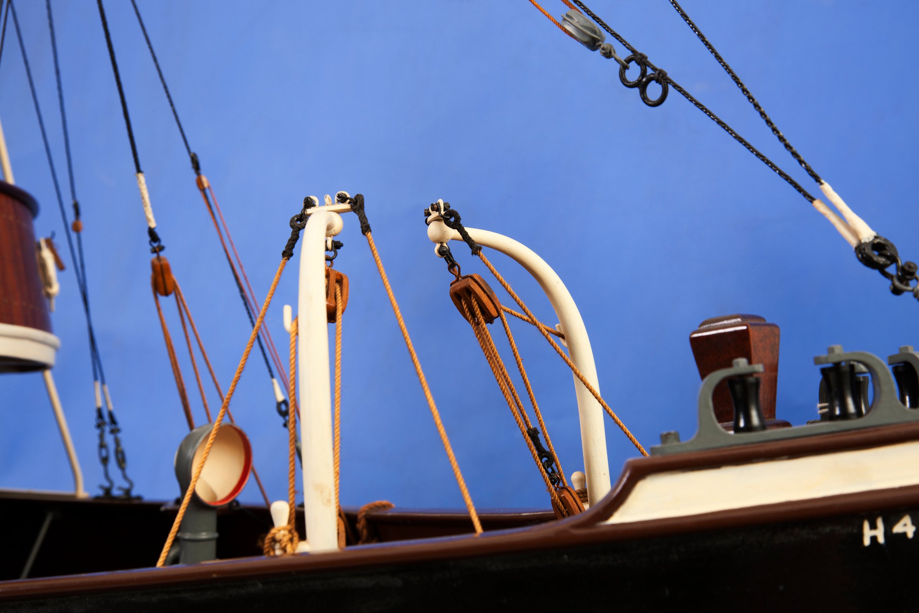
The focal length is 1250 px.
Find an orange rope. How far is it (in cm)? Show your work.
Pixel: (220, 415)
Endpoints: (159, 564), (286, 258)
Size in the image = sqrt((286 - 159)^2 + (564 - 258)^2) = 331 px
Actual size: about 6.3 cm
Depth = focal length * actual size / size in the image = 1250 * 6.3 / 331 = 23.8 cm
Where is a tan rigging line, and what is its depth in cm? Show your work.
Pixel: (417, 364)
Endpoints: (354, 199), (481, 533)
Size in the image = sqrt((481 - 354)^2 + (533 - 199)^2) = 357 px
Actual size: about 7.0 cm
Depth = focal length * actual size / size in the image = 1250 * 7.0 / 357 = 24.5 cm
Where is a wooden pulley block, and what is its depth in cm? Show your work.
Pixel: (331, 292)
Endpoints: (332, 322), (335, 270)
Size in the image = sqrt((335 - 332)^2 + (322 - 270)^2) = 52 px
Actual size: about 1.0 cm
Depth = focal length * actual size / size in the image = 1250 * 1.0 / 52 = 24.0 cm
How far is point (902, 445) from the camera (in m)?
0.202
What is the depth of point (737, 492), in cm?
20.3
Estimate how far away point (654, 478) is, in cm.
20.4
